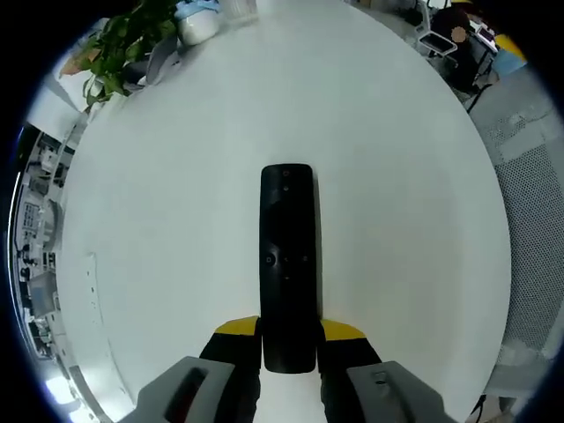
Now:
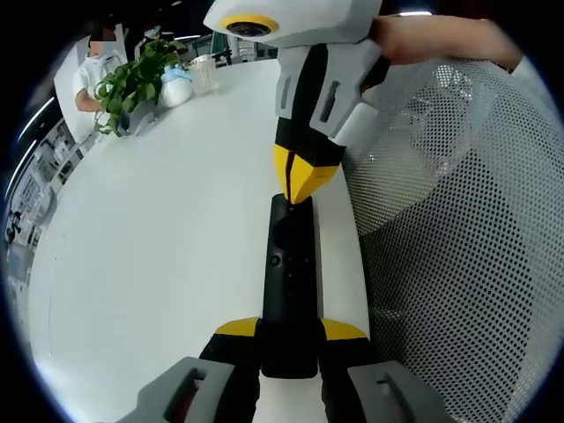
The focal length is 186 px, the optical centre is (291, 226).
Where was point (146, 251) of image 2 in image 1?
[351, 248]
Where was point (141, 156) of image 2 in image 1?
[197, 99]
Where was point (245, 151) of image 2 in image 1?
[401, 98]
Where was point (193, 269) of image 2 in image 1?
[431, 253]
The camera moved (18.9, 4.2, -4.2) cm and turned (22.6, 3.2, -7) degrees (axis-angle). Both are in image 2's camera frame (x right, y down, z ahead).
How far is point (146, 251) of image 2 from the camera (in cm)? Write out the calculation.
Match in image 1: (351, 248)
Lens distortion: too large to triangulate
Estimated depth ~ 15.7 cm
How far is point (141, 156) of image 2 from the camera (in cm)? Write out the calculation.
Match in image 1: (197, 99)
Lens distortion: too large to triangulate
Estimated depth ~ 26.8 cm
